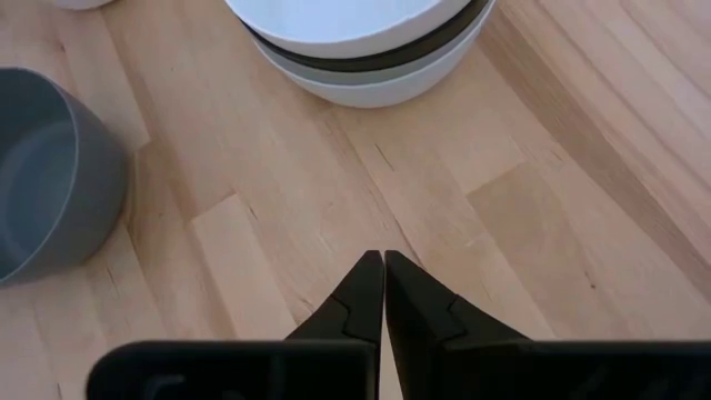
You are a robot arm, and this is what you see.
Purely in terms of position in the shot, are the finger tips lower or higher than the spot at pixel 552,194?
Lower.
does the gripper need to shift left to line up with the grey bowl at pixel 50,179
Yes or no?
yes
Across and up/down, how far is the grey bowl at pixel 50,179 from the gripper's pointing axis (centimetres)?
Left 26.4 centimetres, down 3.1 centimetres.
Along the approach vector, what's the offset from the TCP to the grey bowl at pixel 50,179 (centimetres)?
About 18.9 centimetres.
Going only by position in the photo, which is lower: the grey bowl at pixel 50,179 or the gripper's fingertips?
The gripper's fingertips.
